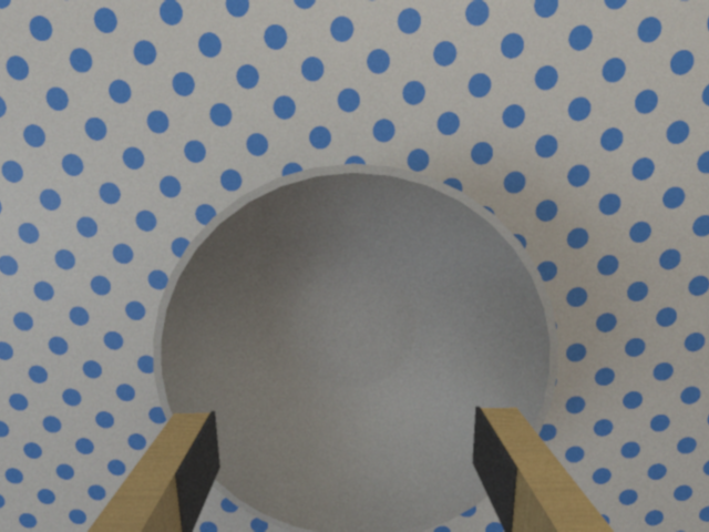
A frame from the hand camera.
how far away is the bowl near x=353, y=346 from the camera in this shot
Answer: ~19.2 cm.
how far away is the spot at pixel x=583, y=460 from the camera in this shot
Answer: ~21.1 cm.
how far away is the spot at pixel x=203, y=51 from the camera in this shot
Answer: ~16.9 cm.
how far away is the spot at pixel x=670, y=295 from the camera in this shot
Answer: ~19.3 cm.
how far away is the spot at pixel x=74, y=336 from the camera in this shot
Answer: ~19.4 cm.
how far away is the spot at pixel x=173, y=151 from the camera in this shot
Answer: ~17.7 cm.
